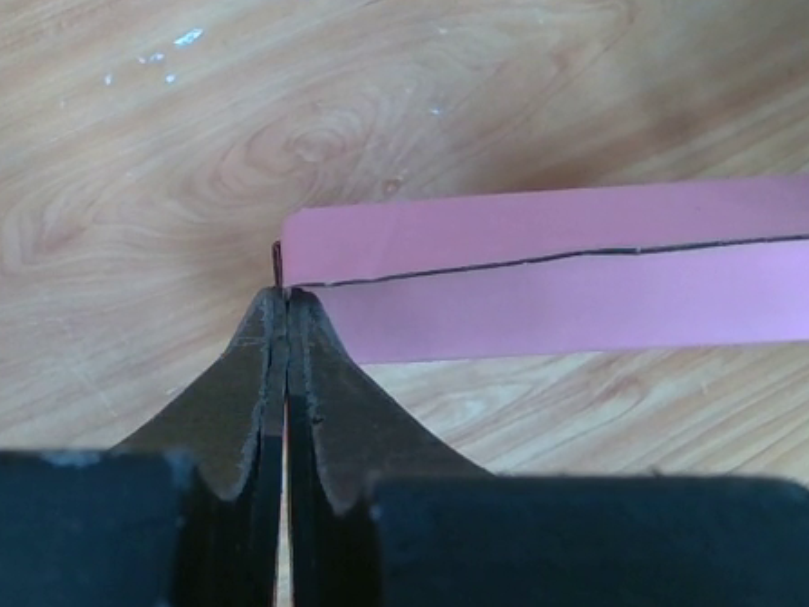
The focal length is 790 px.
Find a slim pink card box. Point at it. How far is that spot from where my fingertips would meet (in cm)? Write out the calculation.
Where the fingertips would meet: pixel (287, 308), depth ≈ 14.9 cm
Slim pink card box: pixel (795, 258), depth ≈ 14.7 cm
Ahead = object depth - fingertip depth = 14.7 - 14.9 = -0.2 cm
Right of the fingertips ≈ 9.6 cm
Down from the fingertips ≈ -0.9 cm
Total distance = √(ahead² + right² + down²) = √((-0.2)² + 9.6² + (-0.9)²) = 9.6 cm
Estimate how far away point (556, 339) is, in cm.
14.7
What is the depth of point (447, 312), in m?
0.145
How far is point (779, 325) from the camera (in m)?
0.150
